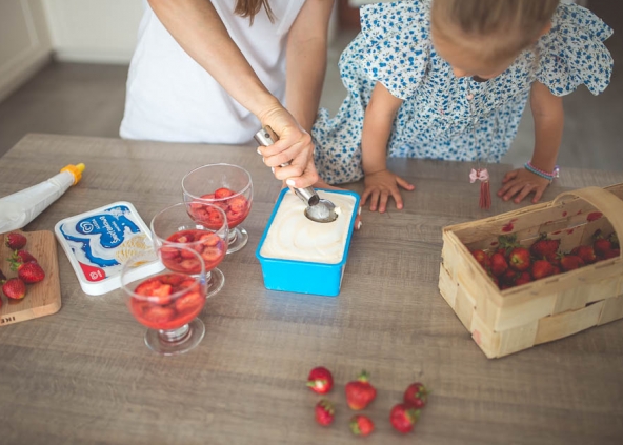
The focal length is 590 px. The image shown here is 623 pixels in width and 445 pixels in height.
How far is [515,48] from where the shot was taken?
1.02 metres

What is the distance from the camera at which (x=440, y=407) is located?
858 mm

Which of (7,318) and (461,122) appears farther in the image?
(461,122)

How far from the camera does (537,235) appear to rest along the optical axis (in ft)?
3.46

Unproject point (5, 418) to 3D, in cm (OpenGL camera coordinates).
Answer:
(-44, -28, -86)

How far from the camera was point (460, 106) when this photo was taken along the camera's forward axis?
4.44 ft

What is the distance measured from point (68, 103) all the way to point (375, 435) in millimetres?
3160

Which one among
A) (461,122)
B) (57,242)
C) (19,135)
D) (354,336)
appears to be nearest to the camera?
(354,336)

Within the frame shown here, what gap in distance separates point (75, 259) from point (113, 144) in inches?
18.8

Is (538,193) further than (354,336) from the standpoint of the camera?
Yes

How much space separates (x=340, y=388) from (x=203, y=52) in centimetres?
73

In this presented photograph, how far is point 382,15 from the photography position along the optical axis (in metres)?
1.28

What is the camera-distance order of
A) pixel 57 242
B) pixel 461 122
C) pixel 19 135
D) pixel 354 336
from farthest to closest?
pixel 19 135, pixel 461 122, pixel 57 242, pixel 354 336

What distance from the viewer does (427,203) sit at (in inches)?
50.2

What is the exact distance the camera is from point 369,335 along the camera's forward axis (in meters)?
0.97

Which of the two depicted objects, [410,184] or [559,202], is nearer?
[559,202]

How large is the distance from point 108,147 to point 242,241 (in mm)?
539

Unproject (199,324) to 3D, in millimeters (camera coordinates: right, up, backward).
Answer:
(-187, -171, -994)

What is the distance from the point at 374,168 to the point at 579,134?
2150mm

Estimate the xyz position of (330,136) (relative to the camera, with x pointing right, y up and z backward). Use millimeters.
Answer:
(49, 215, -1477)

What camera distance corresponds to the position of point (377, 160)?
1369mm

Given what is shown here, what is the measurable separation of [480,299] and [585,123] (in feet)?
8.69

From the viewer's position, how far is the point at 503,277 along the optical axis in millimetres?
976
